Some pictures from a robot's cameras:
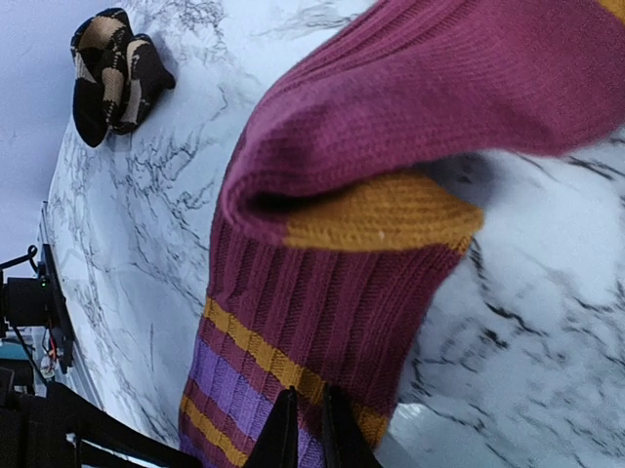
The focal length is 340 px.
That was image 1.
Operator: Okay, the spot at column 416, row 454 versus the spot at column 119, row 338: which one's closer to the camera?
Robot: The spot at column 416, row 454
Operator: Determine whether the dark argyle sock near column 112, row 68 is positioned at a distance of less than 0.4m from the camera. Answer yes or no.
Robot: Yes
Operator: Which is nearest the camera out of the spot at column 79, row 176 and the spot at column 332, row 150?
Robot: The spot at column 332, row 150
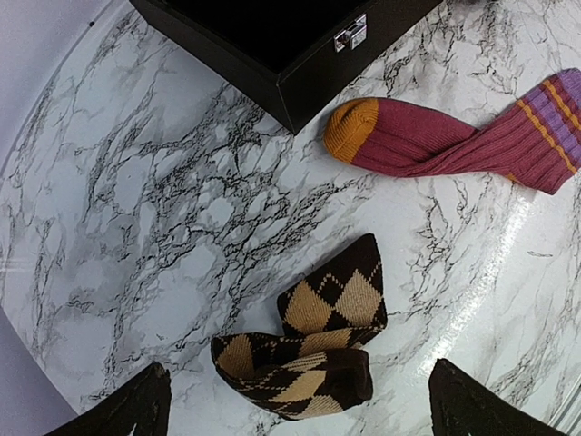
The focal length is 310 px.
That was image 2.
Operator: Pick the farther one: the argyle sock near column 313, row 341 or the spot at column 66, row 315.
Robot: The spot at column 66, row 315
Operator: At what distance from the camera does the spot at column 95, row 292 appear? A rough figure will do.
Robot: 0.25m
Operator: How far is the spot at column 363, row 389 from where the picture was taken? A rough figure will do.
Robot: 0.18m
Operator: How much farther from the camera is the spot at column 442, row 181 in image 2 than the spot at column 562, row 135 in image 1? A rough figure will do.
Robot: 0.16m
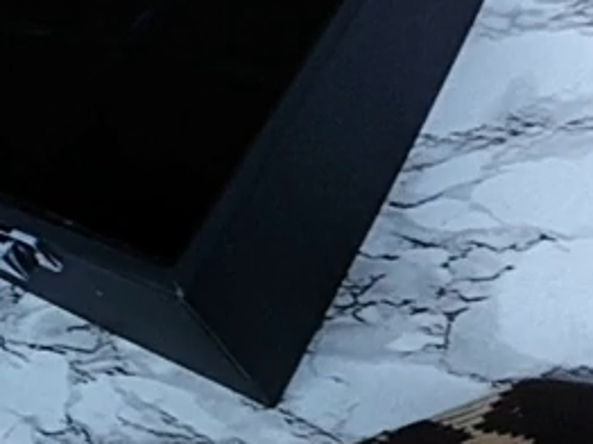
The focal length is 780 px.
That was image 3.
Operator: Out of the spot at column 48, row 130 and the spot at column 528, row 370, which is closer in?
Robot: The spot at column 528, row 370
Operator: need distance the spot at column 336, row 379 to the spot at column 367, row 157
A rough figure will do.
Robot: 0.07m
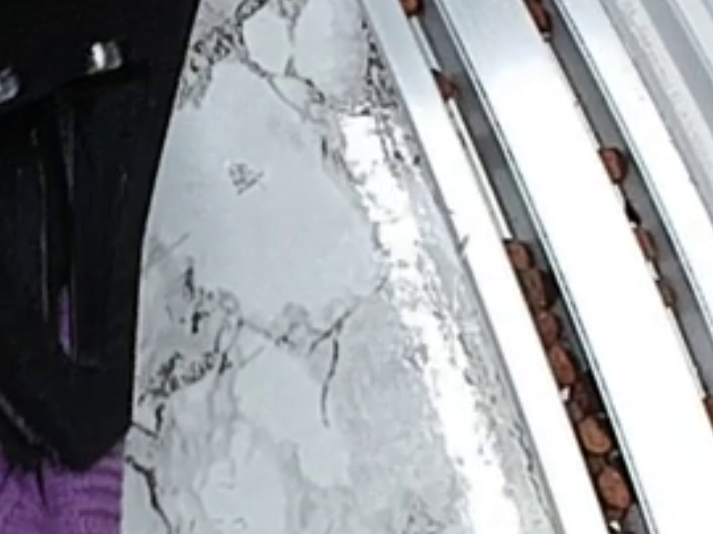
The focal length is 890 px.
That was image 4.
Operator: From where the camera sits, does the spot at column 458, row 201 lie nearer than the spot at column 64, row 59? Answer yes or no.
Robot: No
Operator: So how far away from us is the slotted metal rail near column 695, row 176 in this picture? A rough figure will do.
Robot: 0.19m
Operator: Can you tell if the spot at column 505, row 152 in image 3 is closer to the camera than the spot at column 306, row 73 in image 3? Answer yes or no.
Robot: No
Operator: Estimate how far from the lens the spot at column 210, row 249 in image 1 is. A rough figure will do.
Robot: 0.13m
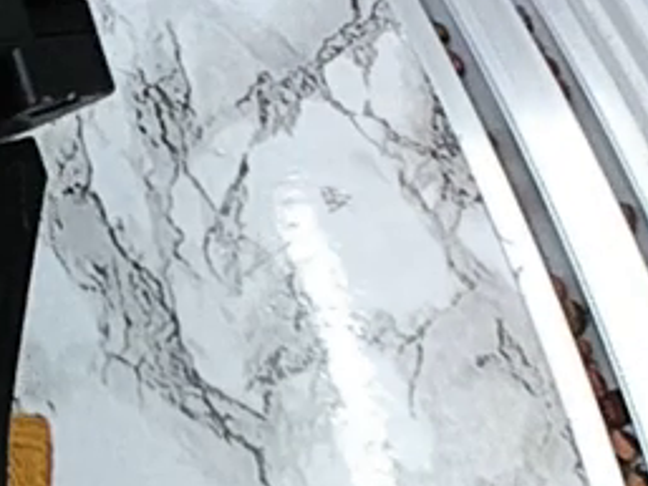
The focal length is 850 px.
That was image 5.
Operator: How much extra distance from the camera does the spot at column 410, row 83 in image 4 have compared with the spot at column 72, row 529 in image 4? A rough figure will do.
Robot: 0.06m
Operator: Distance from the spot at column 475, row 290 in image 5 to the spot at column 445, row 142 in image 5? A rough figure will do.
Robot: 0.04m
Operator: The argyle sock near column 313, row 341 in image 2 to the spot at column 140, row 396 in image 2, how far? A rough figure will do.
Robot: 0.14m
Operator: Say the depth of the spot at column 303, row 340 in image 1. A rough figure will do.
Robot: 0.10m
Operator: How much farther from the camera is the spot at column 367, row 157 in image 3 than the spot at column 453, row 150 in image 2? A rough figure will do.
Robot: 0.04m
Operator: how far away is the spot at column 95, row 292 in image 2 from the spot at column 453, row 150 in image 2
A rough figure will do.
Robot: 0.34m
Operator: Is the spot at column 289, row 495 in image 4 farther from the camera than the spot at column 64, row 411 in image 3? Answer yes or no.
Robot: No
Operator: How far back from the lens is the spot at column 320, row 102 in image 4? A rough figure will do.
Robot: 0.18m
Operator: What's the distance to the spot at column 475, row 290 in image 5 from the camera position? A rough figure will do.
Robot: 0.19m
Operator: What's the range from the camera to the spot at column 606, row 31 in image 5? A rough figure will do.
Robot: 0.24m
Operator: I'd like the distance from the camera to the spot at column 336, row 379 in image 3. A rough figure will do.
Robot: 0.24m
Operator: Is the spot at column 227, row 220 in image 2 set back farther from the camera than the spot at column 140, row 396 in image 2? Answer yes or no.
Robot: Yes
